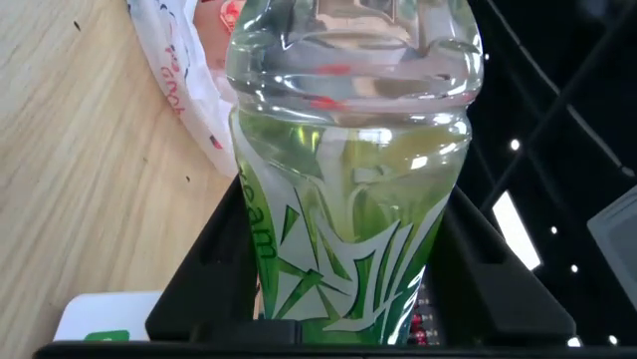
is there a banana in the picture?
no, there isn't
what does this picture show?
it's a close-up of a clear bottle with a green and white label at a dark gripper, next to a light wood-look surface.
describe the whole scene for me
a clear plastic bottle with a green and white label fills the middle of the view, with dark gripper parts around its lower end. on the left is a light wood-look surface with a white wrapper that has red markings and a white item with a green patch. the right side is mostly dark with a few bright lights.
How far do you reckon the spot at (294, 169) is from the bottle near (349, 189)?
0.5 inches.
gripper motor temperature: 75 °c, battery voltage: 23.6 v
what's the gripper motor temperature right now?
the gripper motor is at 75 °c.
